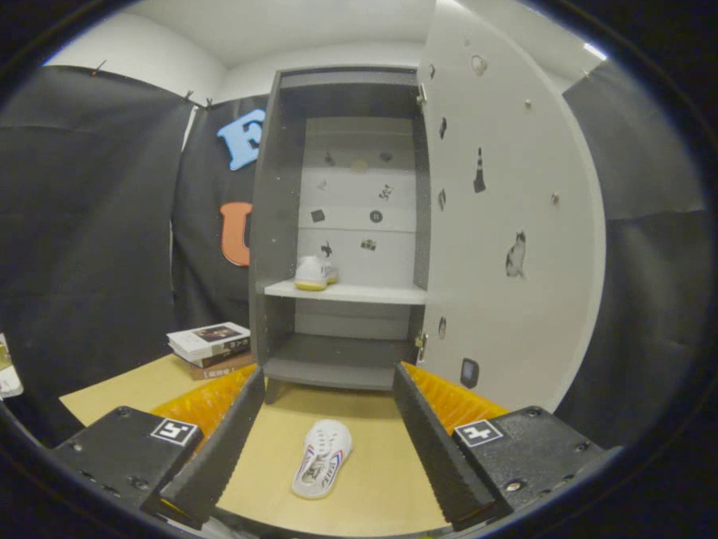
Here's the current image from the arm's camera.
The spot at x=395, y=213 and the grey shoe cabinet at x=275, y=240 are 14 in apart.
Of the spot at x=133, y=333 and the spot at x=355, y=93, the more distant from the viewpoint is the spot at x=133, y=333.
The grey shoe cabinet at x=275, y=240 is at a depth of 23 in.
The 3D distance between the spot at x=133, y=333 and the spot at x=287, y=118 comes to 42 in.
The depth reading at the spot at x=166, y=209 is 36 in.
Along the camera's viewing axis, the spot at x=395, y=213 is 29 in out.
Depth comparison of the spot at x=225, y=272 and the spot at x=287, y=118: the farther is the spot at x=225, y=272.
